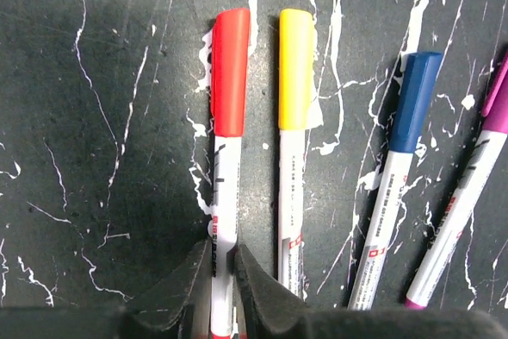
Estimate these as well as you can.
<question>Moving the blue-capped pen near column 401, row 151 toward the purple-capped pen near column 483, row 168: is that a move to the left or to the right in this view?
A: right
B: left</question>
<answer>A</answer>
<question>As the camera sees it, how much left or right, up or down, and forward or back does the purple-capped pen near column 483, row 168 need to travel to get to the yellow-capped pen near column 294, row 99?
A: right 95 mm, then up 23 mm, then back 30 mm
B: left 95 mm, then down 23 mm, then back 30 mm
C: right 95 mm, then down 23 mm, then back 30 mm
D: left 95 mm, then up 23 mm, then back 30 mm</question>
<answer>D</answer>
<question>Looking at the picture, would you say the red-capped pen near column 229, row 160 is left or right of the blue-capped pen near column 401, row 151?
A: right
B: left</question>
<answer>B</answer>
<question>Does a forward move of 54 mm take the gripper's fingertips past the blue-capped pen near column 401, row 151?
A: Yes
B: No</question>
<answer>A</answer>
